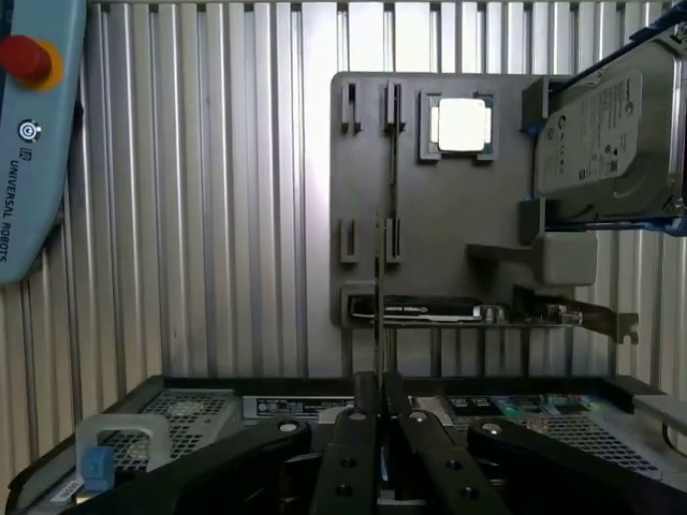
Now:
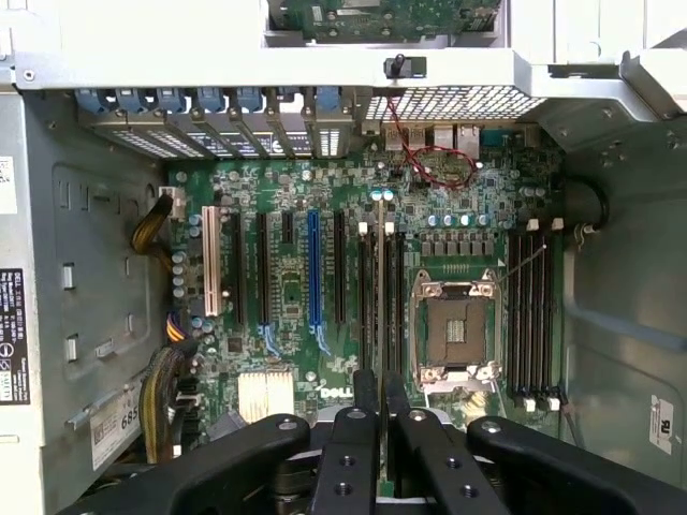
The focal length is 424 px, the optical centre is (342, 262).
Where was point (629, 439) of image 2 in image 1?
out of view
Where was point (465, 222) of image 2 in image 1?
hidden
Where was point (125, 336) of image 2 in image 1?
out of view
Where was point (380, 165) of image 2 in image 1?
hidden
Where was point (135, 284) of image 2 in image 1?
out of view
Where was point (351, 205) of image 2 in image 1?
hidden
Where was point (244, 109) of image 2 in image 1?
hidden
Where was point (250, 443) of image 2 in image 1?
on the gripper
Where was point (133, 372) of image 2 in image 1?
out of view
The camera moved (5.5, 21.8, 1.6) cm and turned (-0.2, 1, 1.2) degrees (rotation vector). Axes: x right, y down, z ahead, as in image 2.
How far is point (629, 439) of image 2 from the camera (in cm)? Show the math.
Same point in image 1: out of view, so can't triangulate
Depth by eye ~ 28.5 cm
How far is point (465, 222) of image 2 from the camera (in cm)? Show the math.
Same point in image 1: hidden, so can't triangulate
Depth by eye ~ 34.0 cm
